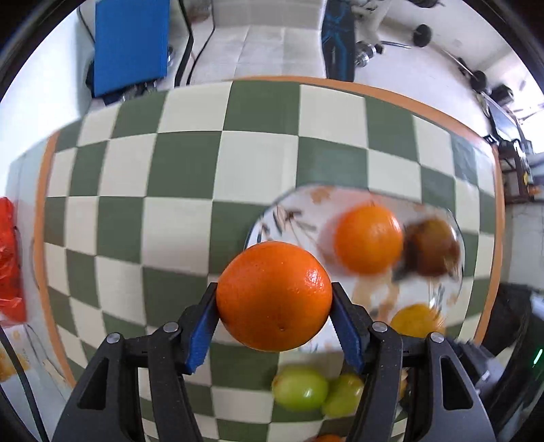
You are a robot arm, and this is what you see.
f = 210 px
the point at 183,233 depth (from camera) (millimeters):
202
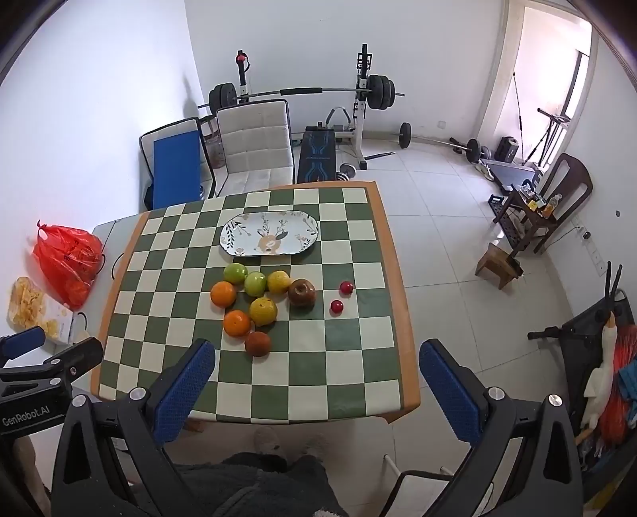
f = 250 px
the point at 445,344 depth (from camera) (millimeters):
1233
